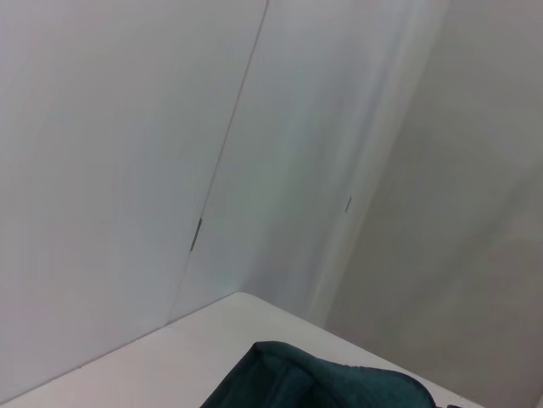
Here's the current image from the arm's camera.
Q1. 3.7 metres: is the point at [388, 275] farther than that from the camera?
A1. No.

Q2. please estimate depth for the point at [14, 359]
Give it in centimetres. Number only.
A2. 41.8

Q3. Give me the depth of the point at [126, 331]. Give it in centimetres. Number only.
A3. 56.4

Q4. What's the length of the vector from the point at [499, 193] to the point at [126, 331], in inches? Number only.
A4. 51.0

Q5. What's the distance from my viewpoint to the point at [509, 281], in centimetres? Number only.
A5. 153.9

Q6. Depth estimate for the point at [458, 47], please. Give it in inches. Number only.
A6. 61.0

